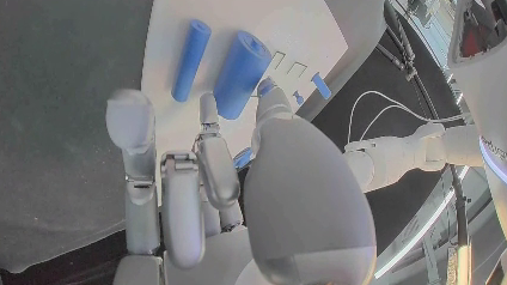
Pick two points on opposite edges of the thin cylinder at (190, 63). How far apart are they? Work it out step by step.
Real span ~ 4.8 cm
Edges: (180, 100), (201, 23)
Apparent span = sqrt((201 - 180)**2 + (100 - 23)**2) = 80 px
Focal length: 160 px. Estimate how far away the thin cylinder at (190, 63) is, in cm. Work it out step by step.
Depth = focal length * real span / apparent span = 160 * 4.8 / 80 = 9.6 cm
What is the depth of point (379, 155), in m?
0.312
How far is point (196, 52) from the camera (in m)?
0.092
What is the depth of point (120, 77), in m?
0.086
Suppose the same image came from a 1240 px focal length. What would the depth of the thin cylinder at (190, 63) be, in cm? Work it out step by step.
Depth = focal length * real span / apparent span = 1240 * 4.8 / 80 = 74.4 cm
